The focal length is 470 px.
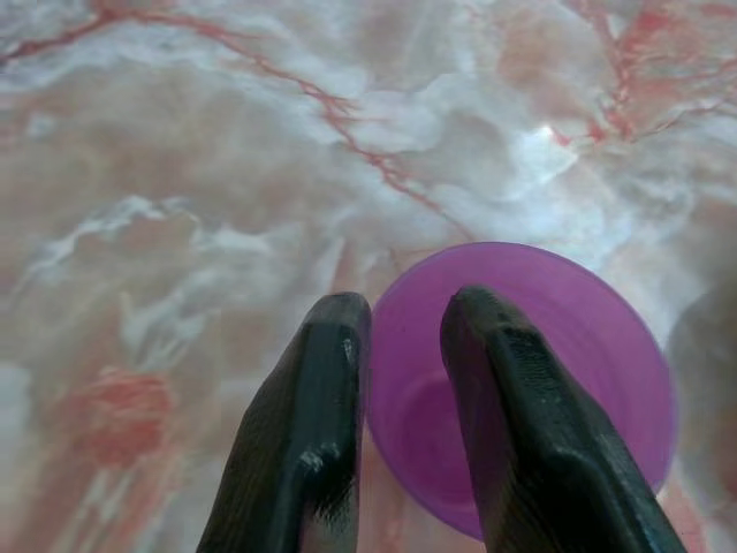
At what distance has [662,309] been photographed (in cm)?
21.6

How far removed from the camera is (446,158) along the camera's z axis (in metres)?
0.27

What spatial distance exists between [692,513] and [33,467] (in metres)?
0.25

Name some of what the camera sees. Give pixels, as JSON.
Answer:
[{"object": "cup", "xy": [587, 369]}]

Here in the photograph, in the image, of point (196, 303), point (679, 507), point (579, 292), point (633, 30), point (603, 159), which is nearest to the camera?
point (579, 292)

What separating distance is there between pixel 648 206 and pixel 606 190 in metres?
0.02

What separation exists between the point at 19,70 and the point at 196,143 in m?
0.14

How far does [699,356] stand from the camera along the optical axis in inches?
8.02

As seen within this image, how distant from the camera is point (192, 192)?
9.86 inches

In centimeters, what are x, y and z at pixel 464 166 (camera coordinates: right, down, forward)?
(5.3, -6.2, 26.2)

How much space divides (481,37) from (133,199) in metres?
0.25

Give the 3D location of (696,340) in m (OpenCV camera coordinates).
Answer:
(0.147, 0.029, 0.207)

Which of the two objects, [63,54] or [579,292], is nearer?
[579,292]

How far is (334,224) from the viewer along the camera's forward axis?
0.24 metres

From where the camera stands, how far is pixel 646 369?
12.6cm

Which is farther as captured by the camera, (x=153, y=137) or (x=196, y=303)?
(x=153, y=137)

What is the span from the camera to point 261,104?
0.29m

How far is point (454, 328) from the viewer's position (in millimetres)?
93
